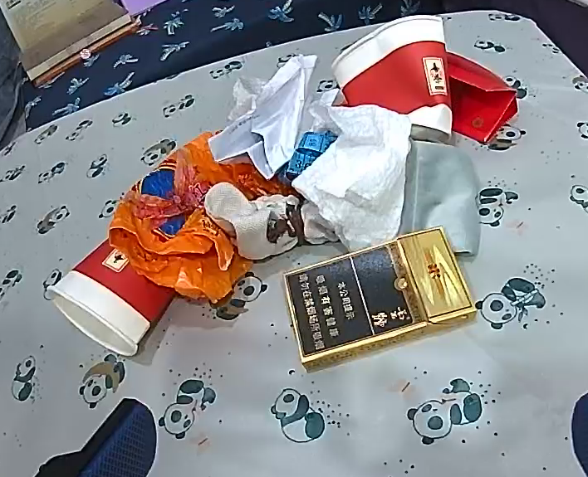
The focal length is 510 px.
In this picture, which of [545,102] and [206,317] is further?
[545,102]

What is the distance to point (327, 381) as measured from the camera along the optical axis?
256 millimetres

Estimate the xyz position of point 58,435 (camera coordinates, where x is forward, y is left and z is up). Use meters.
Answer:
(0.274, 0.148, -0.118)

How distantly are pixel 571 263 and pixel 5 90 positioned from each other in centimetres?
100.4

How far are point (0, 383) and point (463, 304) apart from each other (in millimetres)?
315

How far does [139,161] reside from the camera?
17.89 inches

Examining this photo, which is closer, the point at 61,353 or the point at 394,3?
the point at 61,353

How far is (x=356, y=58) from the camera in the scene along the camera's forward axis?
1.154 ft

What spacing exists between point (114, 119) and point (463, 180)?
1.305ft

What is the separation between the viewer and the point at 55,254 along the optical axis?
1.300ft

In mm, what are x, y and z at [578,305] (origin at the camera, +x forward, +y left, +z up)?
(239, -150, -36)

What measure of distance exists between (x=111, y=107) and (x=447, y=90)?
40.3 centimetres

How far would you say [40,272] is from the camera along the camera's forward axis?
0.385 metres

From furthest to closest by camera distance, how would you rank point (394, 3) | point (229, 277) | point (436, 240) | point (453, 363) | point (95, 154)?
point (394, 3)
point (95, 154)
point (229, 277)
point (436, 240)
point (453, 363)

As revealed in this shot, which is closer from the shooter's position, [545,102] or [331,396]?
[331,396]

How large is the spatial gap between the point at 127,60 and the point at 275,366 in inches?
24.57

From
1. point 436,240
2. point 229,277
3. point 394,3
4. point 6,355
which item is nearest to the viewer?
point 436,240

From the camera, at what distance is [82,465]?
0.084m

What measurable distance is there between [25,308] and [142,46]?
531 millimetres

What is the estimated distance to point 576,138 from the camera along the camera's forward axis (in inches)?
12.93

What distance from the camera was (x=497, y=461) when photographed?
7.93 inches

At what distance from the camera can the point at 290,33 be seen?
0.746m

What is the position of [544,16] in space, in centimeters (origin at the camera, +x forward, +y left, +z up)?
(67.0, -37.7, 35.0)
